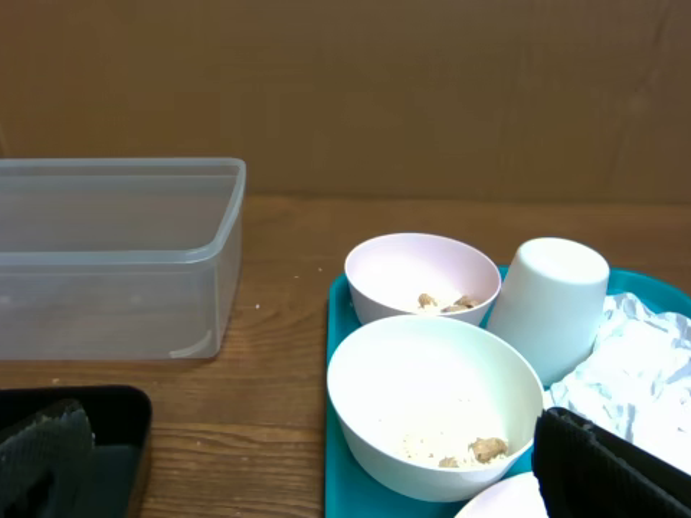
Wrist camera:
Someone wants to drag the cup to the bowl at (x=416, y=364). Do they drag it right or left in the picture?
Answer:
left
Looking at this image, would you say the white napkin at (x=649, y=387) sits more than 0.6 meters from the gripper's fingertips in a direct line? True or false?
Answer:
False
Tell me if the fingertips are on the left or right side of the teal plastic serving tray at (x=364, y=495) as seen in the image.
Answer:
left
On the screen, to get to the teal plastic serving tray at (x=364, y=495), which vertical direction does the white napkin at (x=649, y=387) need to take?
Answer:
down
Up or down: where is the teal plastic serving tray at (x=364, y=495) in the image relative to the bowl at (x=416, y=364)?
Answer:
down
